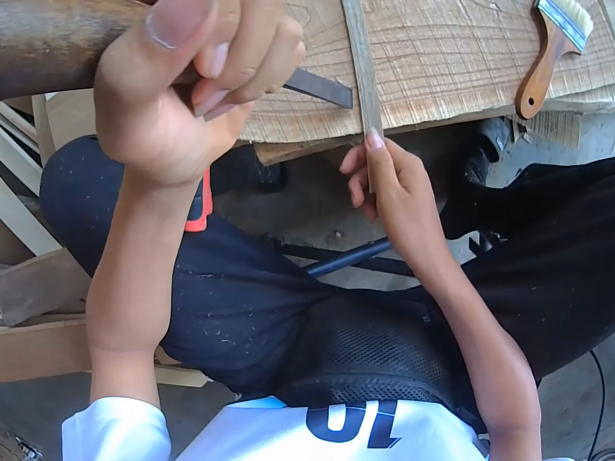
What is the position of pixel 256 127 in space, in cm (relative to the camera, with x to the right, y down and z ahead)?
(-4.5, -9.5, 28.4)

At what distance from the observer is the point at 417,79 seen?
26.3 cm

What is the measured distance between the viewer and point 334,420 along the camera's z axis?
22.2 centimetres

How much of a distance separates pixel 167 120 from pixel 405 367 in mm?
276

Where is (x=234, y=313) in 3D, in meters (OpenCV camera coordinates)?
(-0.073, 0.084, 0.312)

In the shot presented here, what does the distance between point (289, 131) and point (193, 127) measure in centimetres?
18.0

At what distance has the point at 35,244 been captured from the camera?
1.757 ft

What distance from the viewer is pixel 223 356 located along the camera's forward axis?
0.32 m

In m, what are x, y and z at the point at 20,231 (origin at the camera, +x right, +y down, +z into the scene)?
(-0.612, -0.012, 0.494)

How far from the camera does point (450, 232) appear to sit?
21.95 inches

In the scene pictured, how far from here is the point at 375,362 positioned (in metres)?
0.28

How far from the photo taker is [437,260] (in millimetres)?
245

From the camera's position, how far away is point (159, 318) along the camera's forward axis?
0.26m

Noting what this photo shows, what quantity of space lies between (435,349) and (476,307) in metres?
0.10

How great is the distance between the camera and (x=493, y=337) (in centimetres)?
24.2
